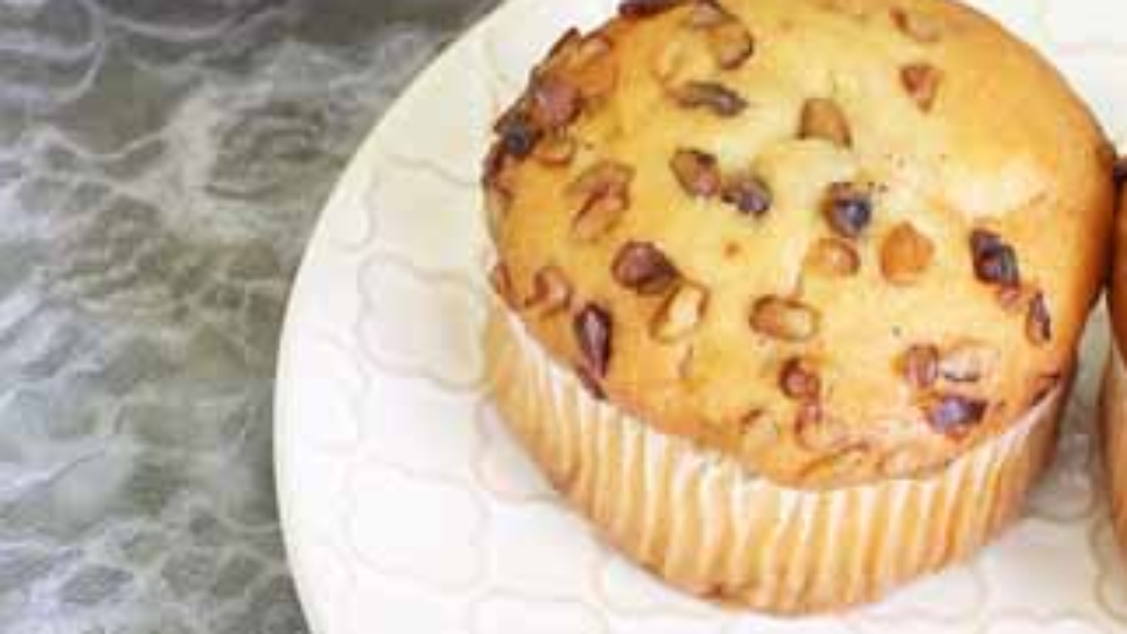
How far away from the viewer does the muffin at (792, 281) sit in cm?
Approx. 59.4 centimetres.
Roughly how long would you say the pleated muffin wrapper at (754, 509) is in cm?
Approx. 6.2 centimetres.
